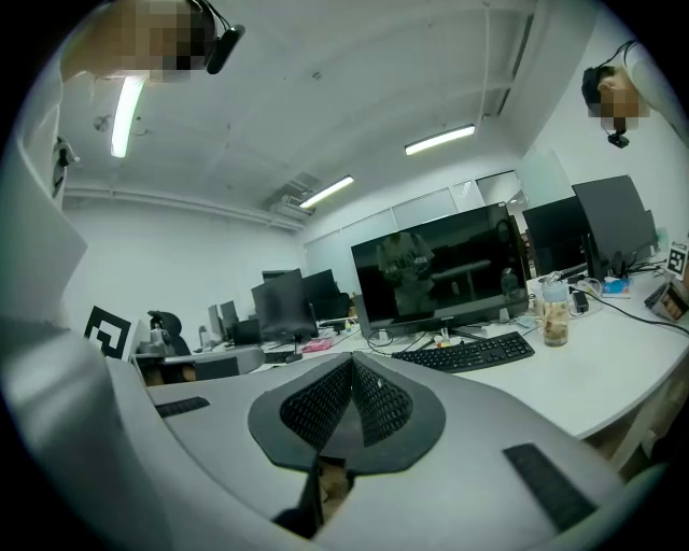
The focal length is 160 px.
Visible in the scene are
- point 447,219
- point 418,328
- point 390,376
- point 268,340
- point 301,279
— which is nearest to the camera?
point 390,376

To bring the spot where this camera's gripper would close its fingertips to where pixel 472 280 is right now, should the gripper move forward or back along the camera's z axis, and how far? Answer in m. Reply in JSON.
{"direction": "forward", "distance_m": 0.375}

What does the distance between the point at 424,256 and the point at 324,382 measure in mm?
555

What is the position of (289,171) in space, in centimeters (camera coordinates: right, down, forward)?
(-123.2, -207.1, 282.0)

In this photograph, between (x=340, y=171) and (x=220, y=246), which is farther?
(x=340, y=171)

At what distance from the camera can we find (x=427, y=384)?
0.06 metres

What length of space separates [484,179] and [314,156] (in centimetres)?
323.4

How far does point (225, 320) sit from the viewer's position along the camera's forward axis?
1844 millimetres

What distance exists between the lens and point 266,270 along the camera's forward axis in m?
3.22

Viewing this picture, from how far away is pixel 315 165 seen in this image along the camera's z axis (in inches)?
113.57

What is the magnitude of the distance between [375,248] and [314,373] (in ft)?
1.88

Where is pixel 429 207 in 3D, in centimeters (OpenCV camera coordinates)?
(145.8, -126.4, 272.9)

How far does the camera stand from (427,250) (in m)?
0.54

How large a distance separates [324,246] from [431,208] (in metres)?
2.42

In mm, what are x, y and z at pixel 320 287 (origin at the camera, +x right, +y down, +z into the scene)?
(-233, 100, 1231)

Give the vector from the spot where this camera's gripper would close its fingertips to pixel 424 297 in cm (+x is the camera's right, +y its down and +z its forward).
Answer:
(27.4, 2.9, 44.7)

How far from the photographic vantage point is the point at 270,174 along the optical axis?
2721mm

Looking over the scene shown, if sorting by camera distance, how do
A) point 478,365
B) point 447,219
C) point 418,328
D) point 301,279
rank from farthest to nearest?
point 301,279 > point 418,328 > point 447,219 > point 478,365

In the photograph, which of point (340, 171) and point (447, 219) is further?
point (340, 171)

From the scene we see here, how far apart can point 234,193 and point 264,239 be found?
1.18 m

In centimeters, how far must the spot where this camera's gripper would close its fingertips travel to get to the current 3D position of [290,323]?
92.7

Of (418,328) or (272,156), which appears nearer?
(418,328)

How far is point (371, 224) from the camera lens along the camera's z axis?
10.605 ft

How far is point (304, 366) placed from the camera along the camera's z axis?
0.275 ft

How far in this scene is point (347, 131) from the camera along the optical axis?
89.08 inches

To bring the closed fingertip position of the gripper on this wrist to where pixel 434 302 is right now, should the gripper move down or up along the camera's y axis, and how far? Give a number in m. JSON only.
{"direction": "down", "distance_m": 0.047}

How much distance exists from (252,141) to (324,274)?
2.54 metres
